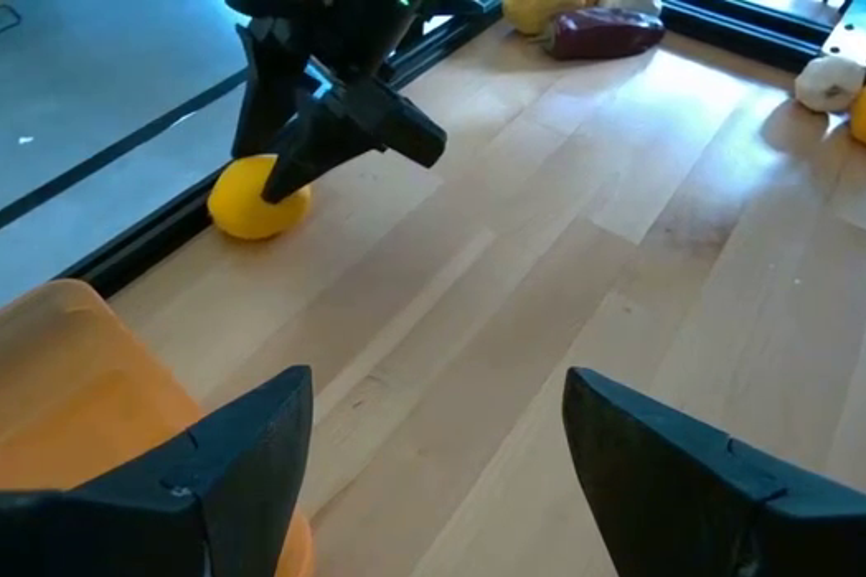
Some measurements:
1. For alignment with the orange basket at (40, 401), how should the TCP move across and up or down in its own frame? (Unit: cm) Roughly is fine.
Left by 20cm; down by 9cm.
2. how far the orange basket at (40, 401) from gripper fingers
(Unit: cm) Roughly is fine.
~26cm.
